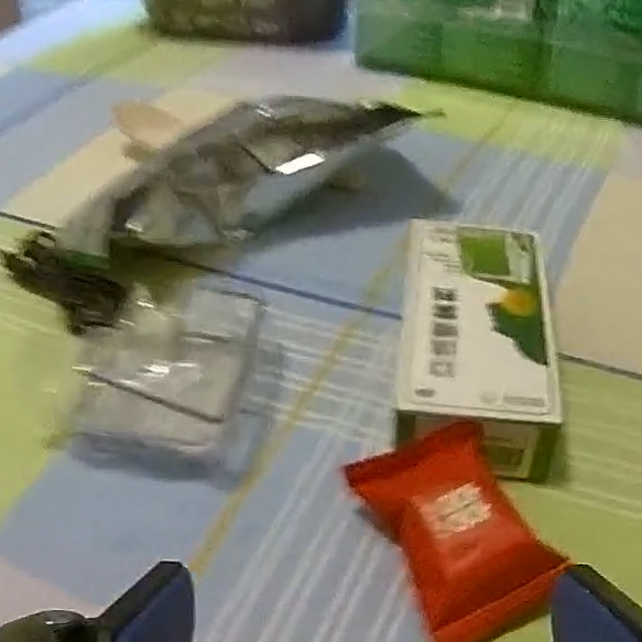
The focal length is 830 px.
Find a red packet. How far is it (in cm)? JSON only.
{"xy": [457, 537], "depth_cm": 23.8}
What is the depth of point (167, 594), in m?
0.118
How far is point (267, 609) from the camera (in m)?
0.240
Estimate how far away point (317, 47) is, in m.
0.585
